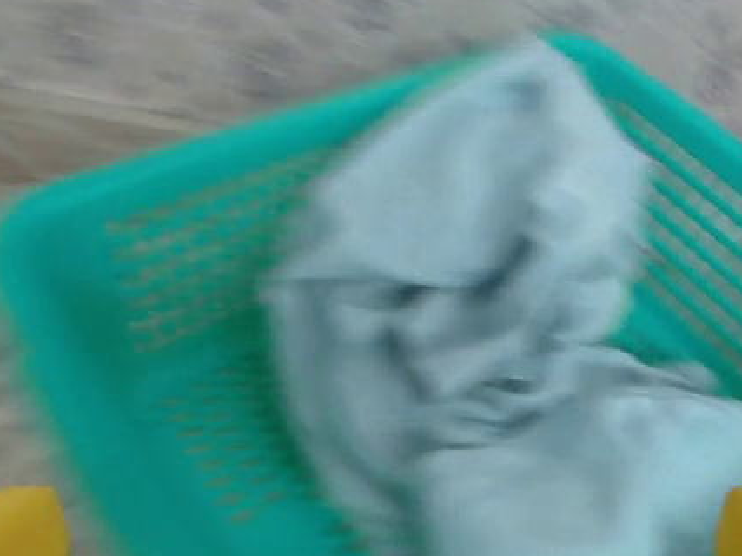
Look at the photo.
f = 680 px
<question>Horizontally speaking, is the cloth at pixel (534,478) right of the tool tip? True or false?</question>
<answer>True.</answer>
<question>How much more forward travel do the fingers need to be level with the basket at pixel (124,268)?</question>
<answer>17.4 centimetres.</answer>
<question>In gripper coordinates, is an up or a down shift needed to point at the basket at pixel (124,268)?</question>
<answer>Down.</answer>
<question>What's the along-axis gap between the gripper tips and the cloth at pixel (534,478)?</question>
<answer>12.1 centimetres.</answer>
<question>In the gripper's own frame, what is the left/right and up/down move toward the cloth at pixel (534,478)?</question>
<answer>Right by 5.3 centimetres, then down by 10.2 centimetres.</answer>
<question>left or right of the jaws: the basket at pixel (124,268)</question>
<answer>Left.</answer>
